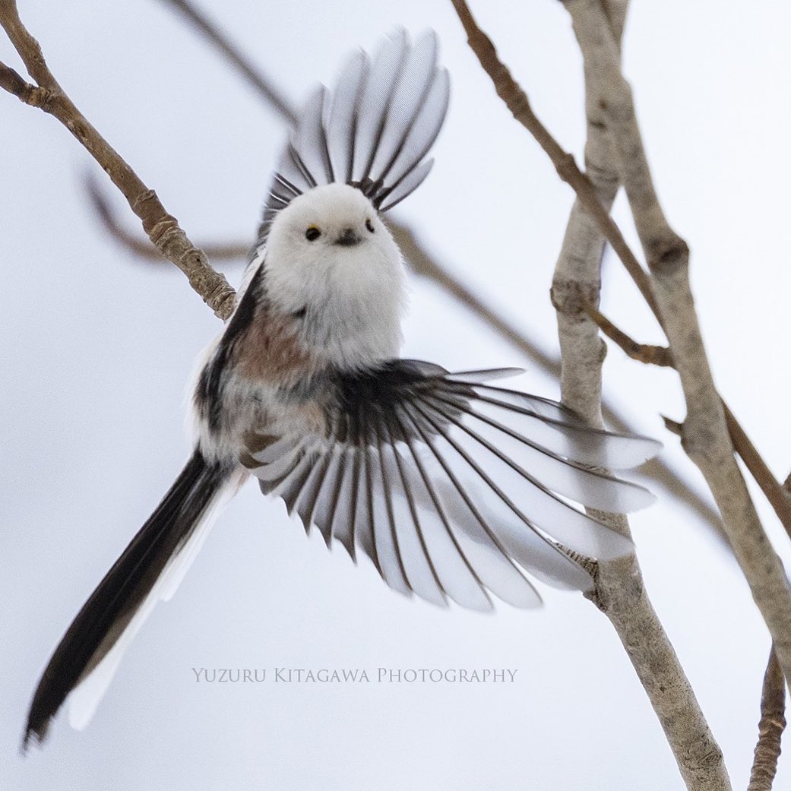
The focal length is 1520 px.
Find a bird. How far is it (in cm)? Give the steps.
Pixel: (362, 406)
Edges: (84, 722), (433, 36)
Apparent size = sqrt((433 - 84)^2 + (722 - 36)^2) = 770 px
True size: about 16.5 cm
Depth = focal length * true size / apparent size = 1520 * 16.5 / 770 = 32.6 cm
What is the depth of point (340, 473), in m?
0.322
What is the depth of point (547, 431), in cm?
29.2
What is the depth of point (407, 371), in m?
0.320
